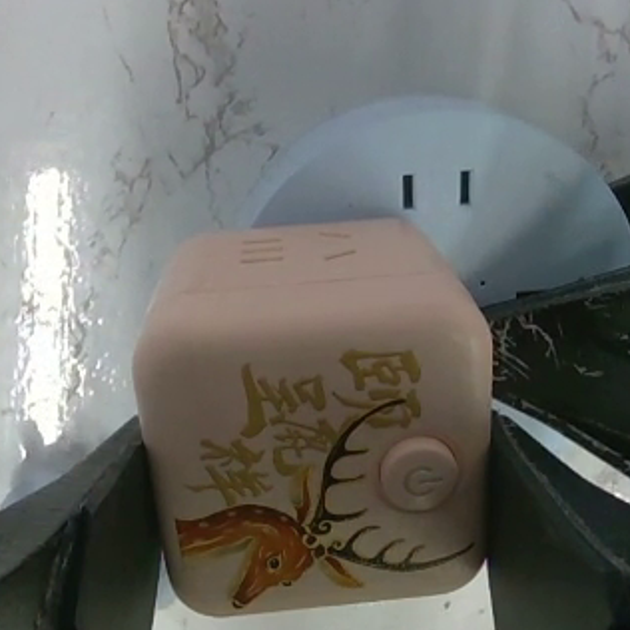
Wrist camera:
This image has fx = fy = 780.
the light-blue round socket disc depth estimate: 17 centimeters
the pink cube adaptor depth estimate: 12 centimeters
the pink cube adaptor width, estimated: 5 centimeters
